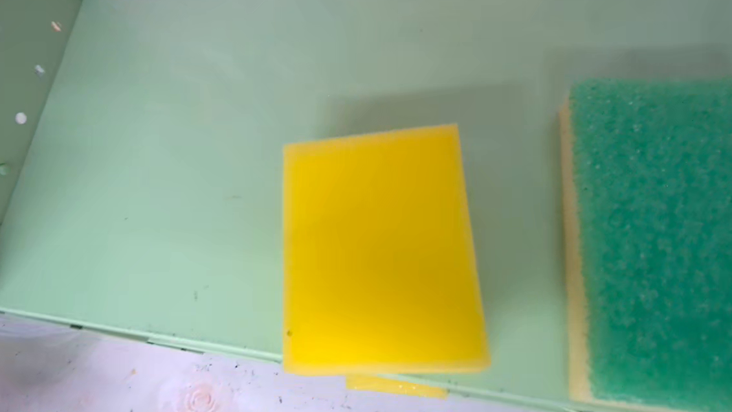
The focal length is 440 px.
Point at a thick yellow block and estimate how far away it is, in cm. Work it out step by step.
Pixel: (382, 282)
Edge pixels: (363, 135), (387, 371)
Size in pixels = sqrt((387 - 363)**2 + (371 - 135)**2) = 237 px
Actual size ~ 8.4 cm
Depth = focal length * actual size / size in pixels = 440 * 8.4 / 237 = 15.6 cm
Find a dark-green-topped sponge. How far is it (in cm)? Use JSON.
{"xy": [692, 279], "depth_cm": 14.4}
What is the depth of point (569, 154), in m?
0.173
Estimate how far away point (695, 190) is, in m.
0.152
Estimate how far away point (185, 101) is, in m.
0.237
